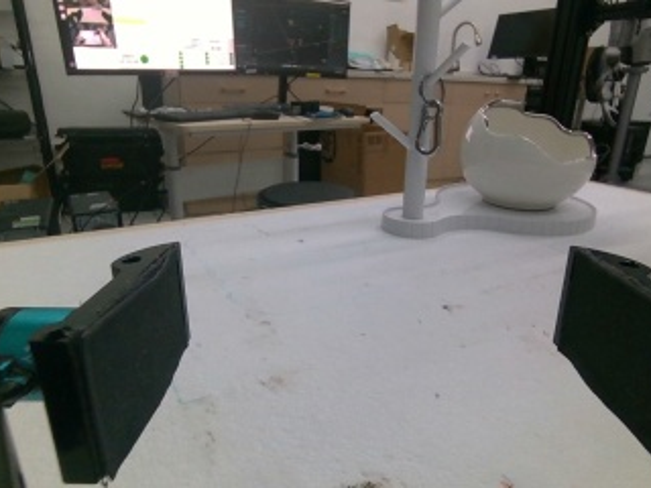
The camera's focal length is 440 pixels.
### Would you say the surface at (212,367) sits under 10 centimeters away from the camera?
No.

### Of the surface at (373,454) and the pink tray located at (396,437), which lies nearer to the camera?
Not in the image.

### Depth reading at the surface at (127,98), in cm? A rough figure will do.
215 centimeters.

